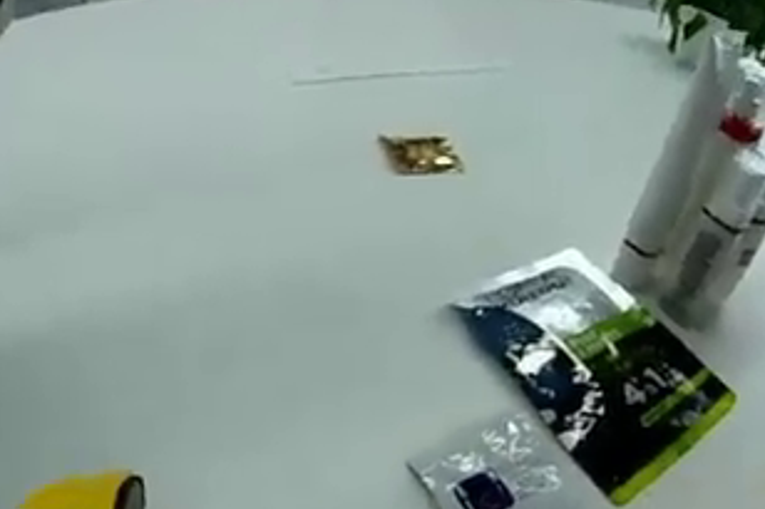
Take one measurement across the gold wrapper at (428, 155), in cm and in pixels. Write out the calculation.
Physical size ≈ 6.5 cm
Edges: (386, 155), (458, 155)
Size in pixels = 458 − 386 = 72 px
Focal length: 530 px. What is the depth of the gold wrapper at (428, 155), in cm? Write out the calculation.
Depth = focal length × physical size ÷ size in pixels = 530 × 6.5 ÷ 72 = 47.8 cm
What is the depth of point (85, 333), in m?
0.243
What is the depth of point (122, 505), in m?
0.081
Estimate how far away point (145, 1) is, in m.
0.804
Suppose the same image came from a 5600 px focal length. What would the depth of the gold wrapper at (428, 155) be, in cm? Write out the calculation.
Depth = focal length × physical size ÷ size in pixels = 5600 × 6.5 ÷ 72 = 505.6 cm
